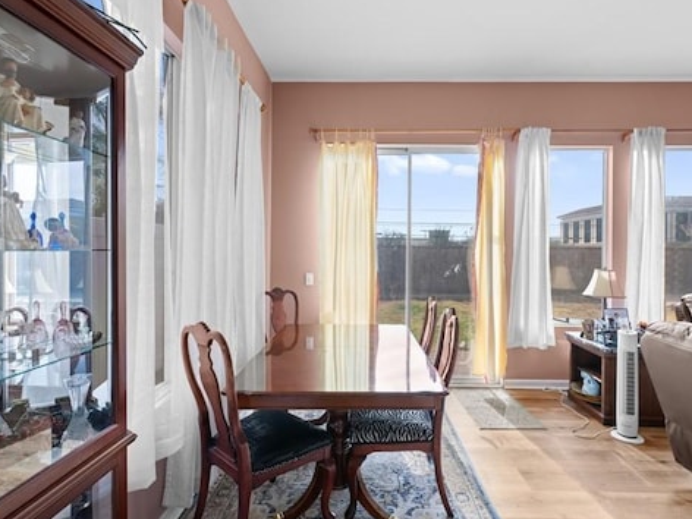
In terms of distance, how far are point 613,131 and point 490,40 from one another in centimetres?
160

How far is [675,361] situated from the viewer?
2196 millimetres

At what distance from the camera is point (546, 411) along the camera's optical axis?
3.45m

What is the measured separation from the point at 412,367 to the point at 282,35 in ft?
8.33

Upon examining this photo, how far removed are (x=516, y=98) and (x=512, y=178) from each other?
28.5 inches

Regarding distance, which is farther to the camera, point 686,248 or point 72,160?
point 686,248

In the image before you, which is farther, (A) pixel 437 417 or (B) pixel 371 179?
(B) pixel 371 179

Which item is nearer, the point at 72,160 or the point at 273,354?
the point at 72,160

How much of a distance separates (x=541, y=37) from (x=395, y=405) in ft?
9.55

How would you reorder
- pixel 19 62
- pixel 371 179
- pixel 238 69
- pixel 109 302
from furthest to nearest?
pixel 371 179 → pixel 238 69 → pixel 109 302 → pixel 19 62

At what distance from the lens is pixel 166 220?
1800mm

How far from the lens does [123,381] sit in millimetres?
1142

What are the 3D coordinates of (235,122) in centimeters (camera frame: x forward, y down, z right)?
(263, -82, -66)

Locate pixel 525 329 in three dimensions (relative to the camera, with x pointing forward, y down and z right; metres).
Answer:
(3.88, 0.62, 1.61)

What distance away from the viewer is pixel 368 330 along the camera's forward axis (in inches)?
118

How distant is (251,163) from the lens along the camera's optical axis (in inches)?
120

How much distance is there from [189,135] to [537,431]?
294cm

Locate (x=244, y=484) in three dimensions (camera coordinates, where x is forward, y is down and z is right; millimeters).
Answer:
(1684, 859, -388)

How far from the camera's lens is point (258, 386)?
5.82 feet

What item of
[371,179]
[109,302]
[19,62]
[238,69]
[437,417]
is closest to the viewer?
[19,62]

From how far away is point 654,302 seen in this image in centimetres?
378

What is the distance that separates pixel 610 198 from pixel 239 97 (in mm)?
3367

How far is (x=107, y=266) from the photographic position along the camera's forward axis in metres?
1.11
